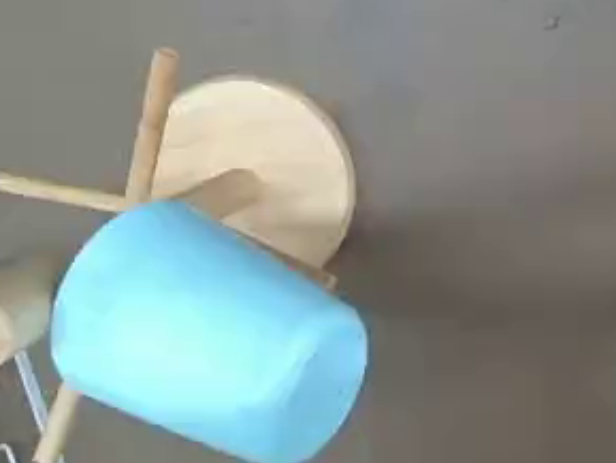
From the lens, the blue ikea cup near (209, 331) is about 26 centimeters away.
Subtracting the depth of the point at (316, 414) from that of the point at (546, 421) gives 32 centimeters.
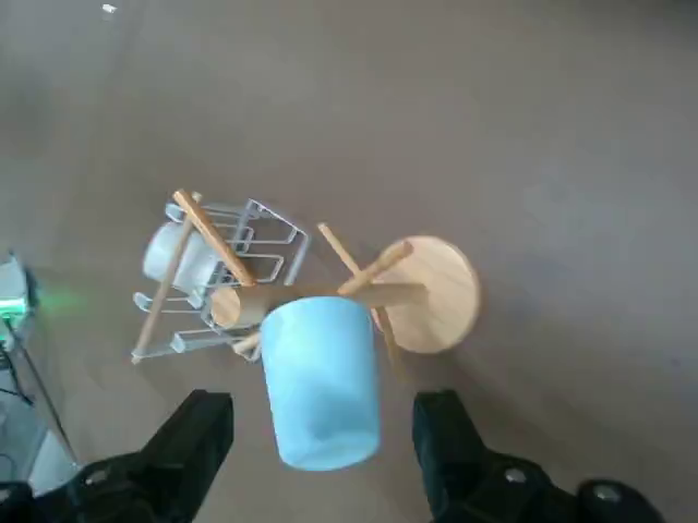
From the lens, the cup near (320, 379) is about 25 centimeters away.
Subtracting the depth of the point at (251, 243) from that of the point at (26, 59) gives 38 centimeters.
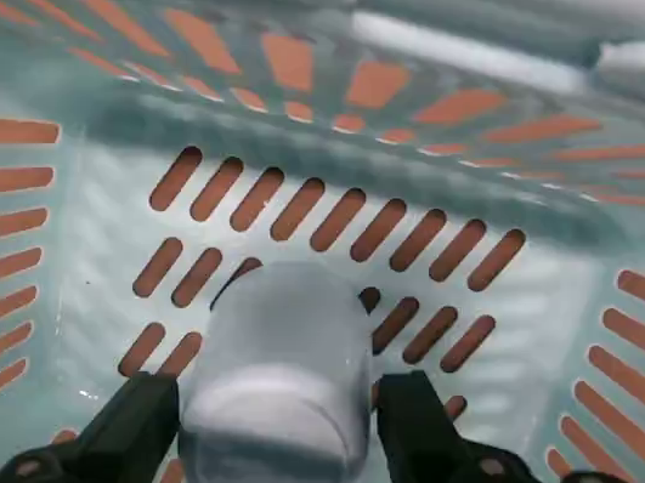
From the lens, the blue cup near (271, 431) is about 12 centimeters away.
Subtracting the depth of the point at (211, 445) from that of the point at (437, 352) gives 10 centimeters.
